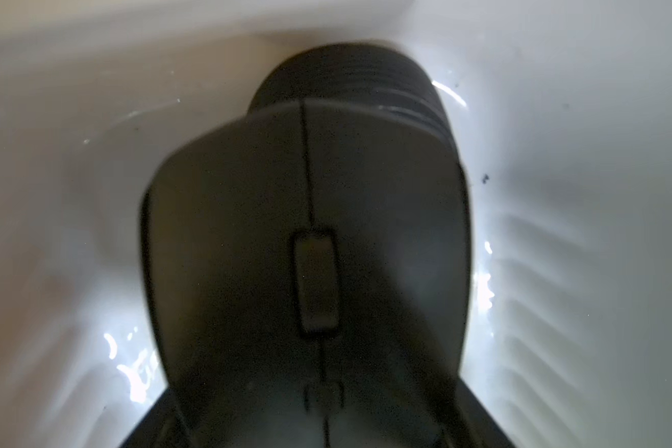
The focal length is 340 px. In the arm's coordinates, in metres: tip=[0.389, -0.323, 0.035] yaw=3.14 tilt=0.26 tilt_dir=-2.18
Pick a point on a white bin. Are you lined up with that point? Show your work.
White bin: at (593, 14)
Going straight down, the gripper lands at: (309, 374)
Error right in the picture ≈ 0.039 m
Error up in the picture ≈ 0.082 m
Picture right, in the arm's axes = (cos(yaw), sin(yaw)) = (cos(3.14), sin(3.14)) = (-1.000, 0.002)
Picture up, in the arm's axes = (-sin(yaw), cos(yaw)) = (-0.002, -1.000)
Move = error right · picture right + error up · picture up = 0.039 · (-1.000, 0.002) + 0.082 · (-0.002, -1.000) = (-0.039, -0.082) m
Target = tip + move = (0.389, -0.323) + (-0.039, -0.082) = (0.350, -0.405) m
Distance to move = √((-0.039)² + (-0.082)²) = 0.091 m
Lined up (within 0.02 m)? 0.091 ≥ 0.02, so no
